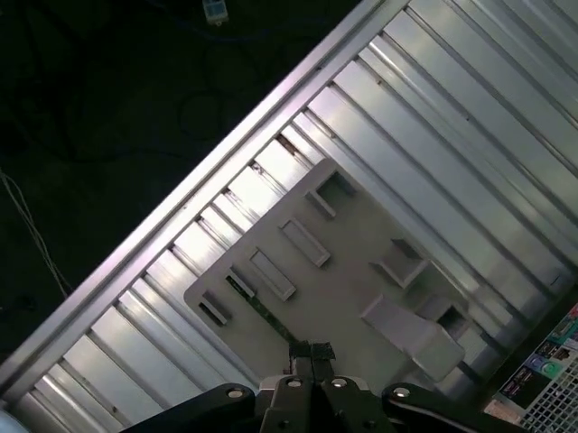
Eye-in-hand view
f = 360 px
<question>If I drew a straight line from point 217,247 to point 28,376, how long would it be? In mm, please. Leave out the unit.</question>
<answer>228</answer>
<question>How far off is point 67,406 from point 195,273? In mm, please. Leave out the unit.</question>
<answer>184</answer>
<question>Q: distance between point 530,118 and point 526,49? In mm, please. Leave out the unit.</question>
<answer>77</answer>
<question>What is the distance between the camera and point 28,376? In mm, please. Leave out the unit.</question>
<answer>354</answer>
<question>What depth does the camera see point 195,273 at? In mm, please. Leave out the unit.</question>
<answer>368</answer>
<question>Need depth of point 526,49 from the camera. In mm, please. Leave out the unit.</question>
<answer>387</answer>
